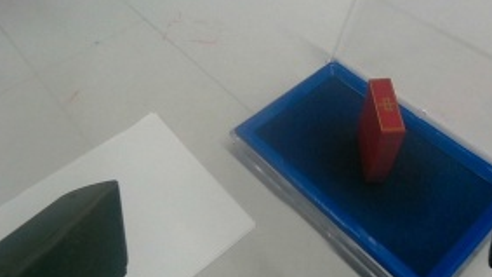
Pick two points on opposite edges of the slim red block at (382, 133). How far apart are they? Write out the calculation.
True span ≈ 5.1 cm
Edges: (382, 79), (382, 182)
Span in pixels = 182 − 79 = 103 px
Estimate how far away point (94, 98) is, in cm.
25.9
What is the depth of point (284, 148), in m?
0.209
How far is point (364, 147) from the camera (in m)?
0.194
